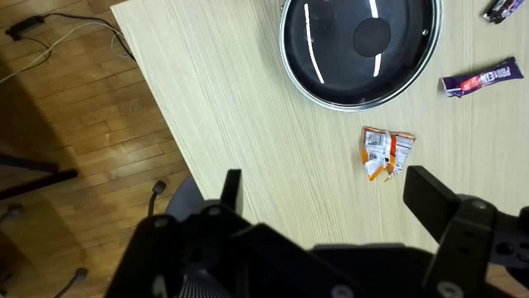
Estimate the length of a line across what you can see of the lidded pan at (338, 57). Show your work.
Physical size ≈ 27.4 cm
Opposite edges: (281, 55), (431, 55)
Apparent size = 431 - 281 = 150 px
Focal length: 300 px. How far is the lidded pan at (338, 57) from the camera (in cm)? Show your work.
Distance = focal length · physical size / apparent size = 300 · 27.4 / 150 = 54.8 cm
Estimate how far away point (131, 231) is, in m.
1.65
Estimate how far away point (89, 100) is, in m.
1.32
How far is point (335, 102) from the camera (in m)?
0.58
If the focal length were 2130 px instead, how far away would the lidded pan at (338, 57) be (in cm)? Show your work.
Distance = focal length · physical size / apparent size = 2130 · 27.4 / 150 = 389.1 cm
